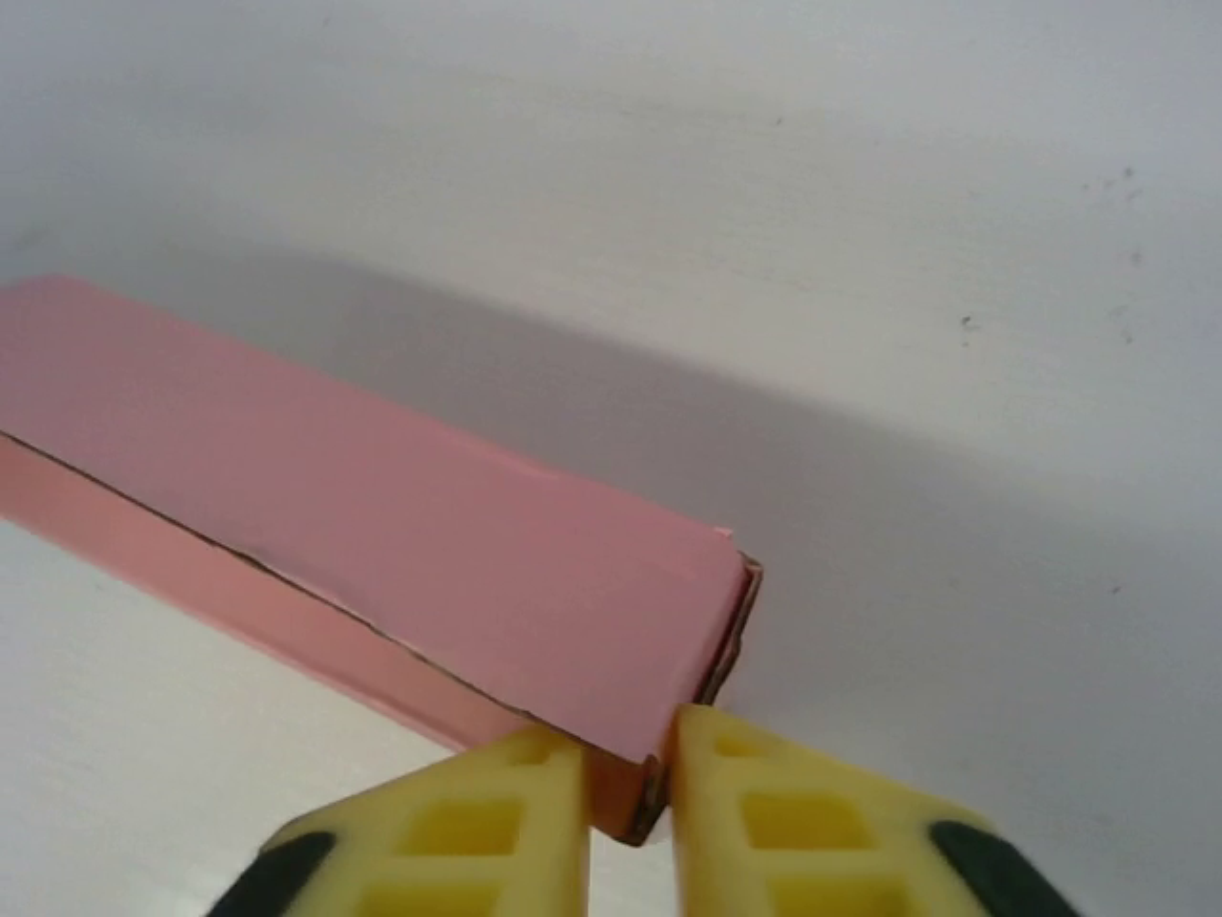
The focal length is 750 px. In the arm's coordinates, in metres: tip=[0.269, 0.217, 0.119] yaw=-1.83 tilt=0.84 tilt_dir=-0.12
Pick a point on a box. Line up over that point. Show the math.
Box: pixel (468, 587)
Where the gripper would land: (622, 741)
Error right in the picture ≈ -0.020 m
Error up in the picture ≈ 0.020 m
Picture right, in the arm's axes = (cos(yaw), sin(yaw)) = (cos(-1.83), sin(-1.83)) = (-0.256, -0.967)
Picture up, in the arm's axes = (-sin(yaw), cos(yaw)) = (0.967, -0.256)
Move = error right × picture right + error up × picture up = -0.020 × (-0.256, -0.967) + 0.020 × (0.967, -0.256) = (0.024, 0.014) m
Target = tip + move = (0.269, 0.217) + (0.024, 0.014) = (0.293, 0.231) m
Length of the move = √(0.024² + 0.014²) = 0.028 m
Already lined up (within 0.02 m)? 0.028 ≥ 0.02, so no
